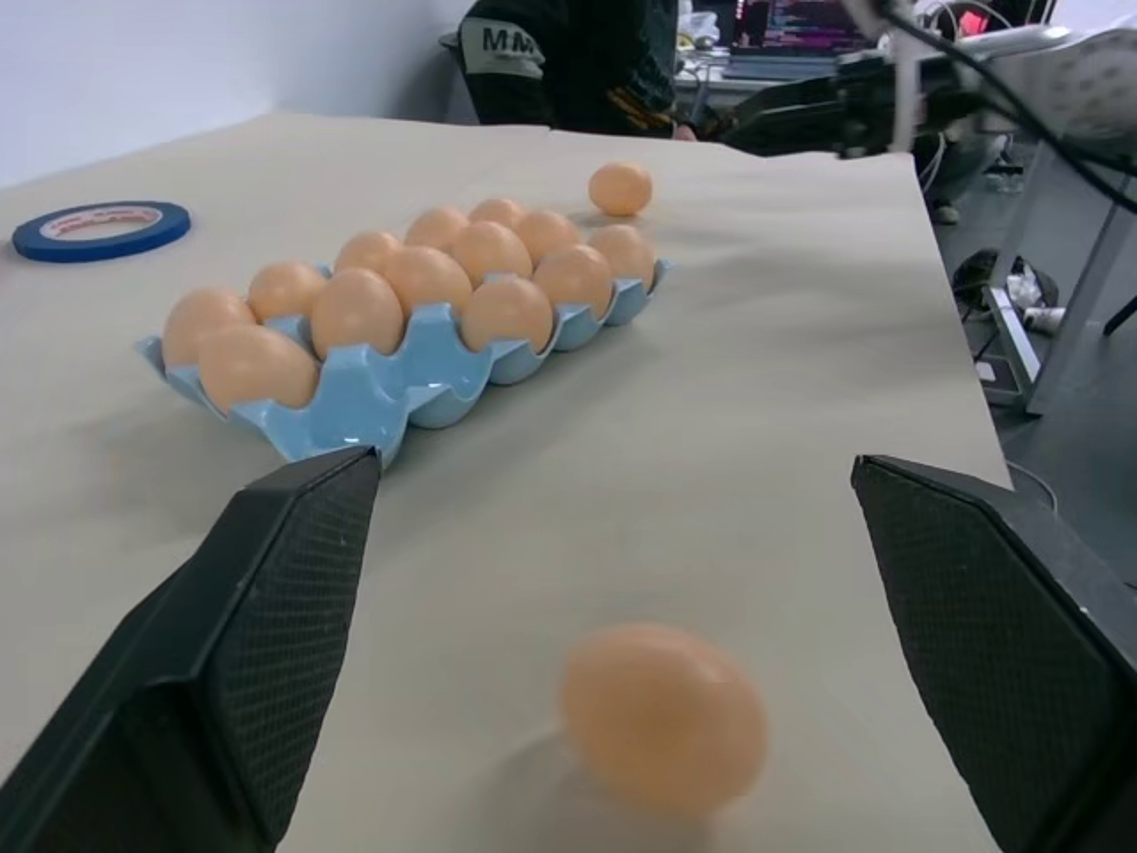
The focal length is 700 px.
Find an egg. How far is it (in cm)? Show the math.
Location: (665, 718)
Edge pixels: (560, 694), (766, 741)
Span in pixels = √((766 - 560)² + (741 - 694)²) = 211 px
Actual span ≈ 4.7 cm
Depth = focal length × actual span / span in pixels = 700 × 4.7 / 211 = 15.6 cm
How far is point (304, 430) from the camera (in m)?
0.261
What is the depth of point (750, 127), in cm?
45.1
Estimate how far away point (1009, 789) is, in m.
0.068
